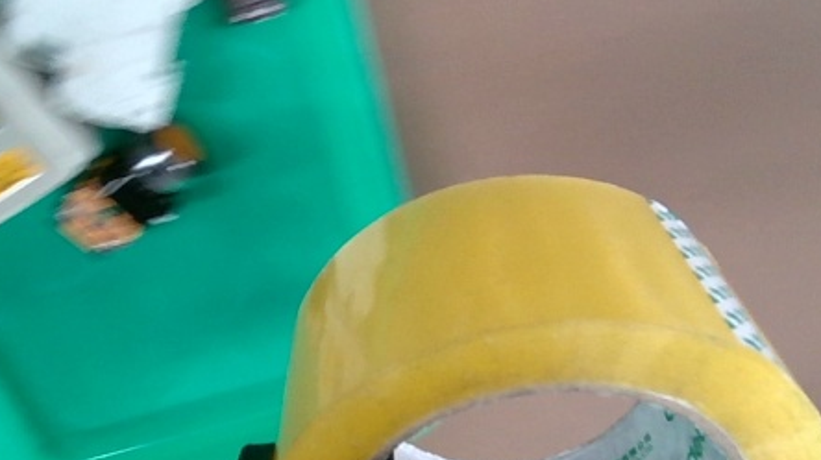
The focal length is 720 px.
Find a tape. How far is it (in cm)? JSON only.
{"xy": [498, 289], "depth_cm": 12.2}
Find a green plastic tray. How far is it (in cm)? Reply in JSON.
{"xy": [100, 387], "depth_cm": 40.5}
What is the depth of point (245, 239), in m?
0.369
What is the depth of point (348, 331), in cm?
13.3
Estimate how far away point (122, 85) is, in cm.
29.2
